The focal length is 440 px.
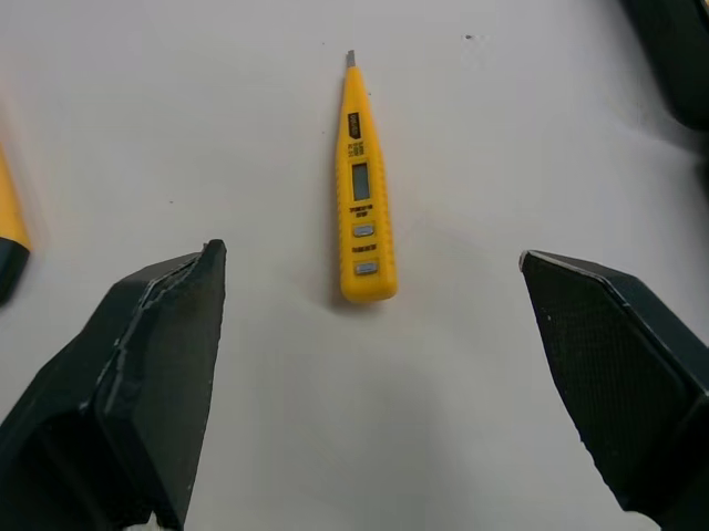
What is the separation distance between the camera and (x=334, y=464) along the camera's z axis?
0.379 ft

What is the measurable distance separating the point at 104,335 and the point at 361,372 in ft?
0.273

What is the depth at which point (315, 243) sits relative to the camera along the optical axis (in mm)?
150

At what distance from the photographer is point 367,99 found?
0.178m

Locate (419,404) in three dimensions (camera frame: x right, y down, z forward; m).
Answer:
(0.019, 0.040, 0.125)

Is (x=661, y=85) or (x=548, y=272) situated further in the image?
(x=661, y=85)

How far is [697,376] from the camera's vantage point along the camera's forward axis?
5.6 centimetres

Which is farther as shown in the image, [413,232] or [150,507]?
[413,232]

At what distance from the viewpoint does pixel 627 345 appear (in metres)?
0.065

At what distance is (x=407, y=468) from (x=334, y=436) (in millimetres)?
21

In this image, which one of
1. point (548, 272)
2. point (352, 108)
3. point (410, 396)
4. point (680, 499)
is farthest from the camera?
point (352, 108)

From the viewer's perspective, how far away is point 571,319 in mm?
80

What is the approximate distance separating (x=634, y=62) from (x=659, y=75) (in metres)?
0.013

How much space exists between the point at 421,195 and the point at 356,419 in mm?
82

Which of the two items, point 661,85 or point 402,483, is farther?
point 661,85

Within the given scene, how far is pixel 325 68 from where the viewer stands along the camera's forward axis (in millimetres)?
189

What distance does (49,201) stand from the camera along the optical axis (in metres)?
0.157

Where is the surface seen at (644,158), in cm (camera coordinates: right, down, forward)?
(12.0, -4.4, 17.8)

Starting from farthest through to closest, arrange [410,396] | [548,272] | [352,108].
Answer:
[352,108] → [410,396] → [548,272]

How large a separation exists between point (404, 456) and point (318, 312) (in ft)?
0.163

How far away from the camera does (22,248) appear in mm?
145

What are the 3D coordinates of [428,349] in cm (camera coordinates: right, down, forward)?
(2.3, 2.6, 13.3)

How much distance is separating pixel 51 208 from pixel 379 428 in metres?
0.139
